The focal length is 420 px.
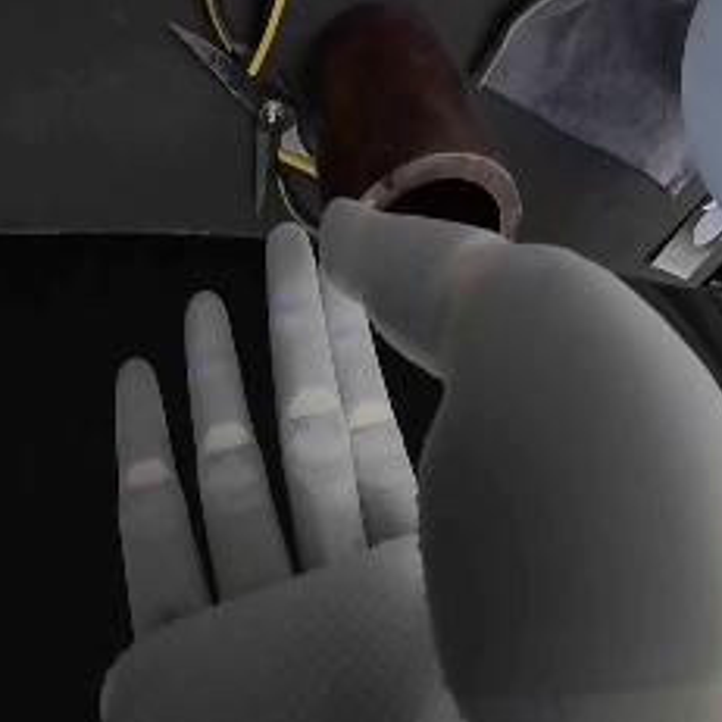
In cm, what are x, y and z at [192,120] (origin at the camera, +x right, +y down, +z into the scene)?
(-10.2, -10.9, 22.2)

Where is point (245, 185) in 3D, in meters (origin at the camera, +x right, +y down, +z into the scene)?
(-0.079, -0.091, 0.266)

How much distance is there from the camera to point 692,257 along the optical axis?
1.521 ft

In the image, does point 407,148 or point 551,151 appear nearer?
point 407,148

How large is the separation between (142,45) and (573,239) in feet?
1.291

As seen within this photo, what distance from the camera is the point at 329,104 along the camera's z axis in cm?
18.1

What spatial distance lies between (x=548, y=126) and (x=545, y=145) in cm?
1.6

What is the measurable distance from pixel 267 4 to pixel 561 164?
249mm

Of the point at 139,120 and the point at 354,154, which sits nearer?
the point at 354,154

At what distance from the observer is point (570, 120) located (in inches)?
10.49

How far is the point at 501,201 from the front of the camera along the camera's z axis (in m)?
0.163

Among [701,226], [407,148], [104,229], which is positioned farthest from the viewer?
[701,226]

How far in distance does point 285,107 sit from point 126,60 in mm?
93

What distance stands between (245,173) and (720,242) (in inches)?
24.51

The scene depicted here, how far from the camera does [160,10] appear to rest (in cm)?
17.3

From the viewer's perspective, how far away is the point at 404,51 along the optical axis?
0.562 ft

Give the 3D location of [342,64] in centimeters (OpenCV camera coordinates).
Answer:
(-1.3, -11.1, 18.0)

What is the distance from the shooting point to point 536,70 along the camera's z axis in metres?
0.231

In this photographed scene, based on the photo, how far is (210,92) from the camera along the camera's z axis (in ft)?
0.697

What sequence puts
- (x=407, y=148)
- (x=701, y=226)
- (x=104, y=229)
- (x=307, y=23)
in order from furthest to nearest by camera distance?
1. (x=701, y=226)
2. (x=104, y=229)
3. (x=307, y=23)
4. (x=407, y=148)

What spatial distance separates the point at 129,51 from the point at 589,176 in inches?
14.01

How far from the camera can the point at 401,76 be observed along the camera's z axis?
6.42 inches

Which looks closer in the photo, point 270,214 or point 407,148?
point 407,148
